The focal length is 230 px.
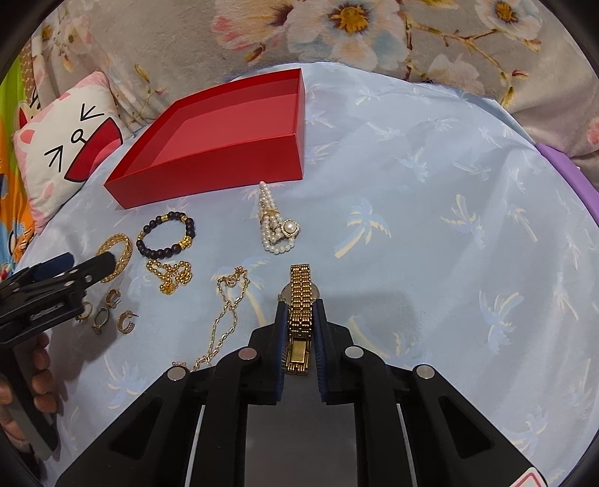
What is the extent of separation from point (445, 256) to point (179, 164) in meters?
0.236

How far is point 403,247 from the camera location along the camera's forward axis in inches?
5.84

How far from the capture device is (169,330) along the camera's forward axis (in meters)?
0.129

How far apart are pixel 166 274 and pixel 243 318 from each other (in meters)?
0.079

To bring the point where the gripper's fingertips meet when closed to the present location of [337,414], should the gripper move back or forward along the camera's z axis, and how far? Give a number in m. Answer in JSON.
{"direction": "back", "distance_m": 0.038}

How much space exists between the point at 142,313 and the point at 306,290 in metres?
0.123

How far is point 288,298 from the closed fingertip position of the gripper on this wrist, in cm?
1.3

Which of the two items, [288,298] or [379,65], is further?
[379,65]

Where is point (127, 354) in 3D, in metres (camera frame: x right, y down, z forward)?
(-0.122, 0.073, 0.118)

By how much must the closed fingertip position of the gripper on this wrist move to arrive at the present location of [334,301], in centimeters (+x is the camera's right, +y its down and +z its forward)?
(1.8, -0.8, 0.3)

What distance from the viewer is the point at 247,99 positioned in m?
0.338

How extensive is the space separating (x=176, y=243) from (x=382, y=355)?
0.179m

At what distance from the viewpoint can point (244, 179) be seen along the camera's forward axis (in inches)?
8.13

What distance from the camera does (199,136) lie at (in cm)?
30.0

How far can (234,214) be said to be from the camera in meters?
0.192

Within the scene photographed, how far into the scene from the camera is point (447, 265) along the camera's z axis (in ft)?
0.435

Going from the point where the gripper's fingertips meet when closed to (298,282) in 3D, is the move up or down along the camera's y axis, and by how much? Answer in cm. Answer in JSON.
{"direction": "up", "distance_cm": 1.9}

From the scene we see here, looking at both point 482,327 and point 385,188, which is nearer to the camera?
point 482,327

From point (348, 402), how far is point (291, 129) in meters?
0.285

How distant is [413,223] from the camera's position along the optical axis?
160mm

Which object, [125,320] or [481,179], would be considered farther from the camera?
[481,179]

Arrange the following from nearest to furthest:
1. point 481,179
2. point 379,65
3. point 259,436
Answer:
point 259,436, point 481,179, point 379,65

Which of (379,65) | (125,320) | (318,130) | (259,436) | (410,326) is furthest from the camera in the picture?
(379,65)

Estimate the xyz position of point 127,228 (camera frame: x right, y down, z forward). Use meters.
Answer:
(-0.198, -0.027, 0.208)

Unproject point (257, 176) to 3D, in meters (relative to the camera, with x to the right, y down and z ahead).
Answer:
(-0.040, -0.070, 0.205)

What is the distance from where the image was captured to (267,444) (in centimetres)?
8.4

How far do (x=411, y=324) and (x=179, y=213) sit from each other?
0.211 metres
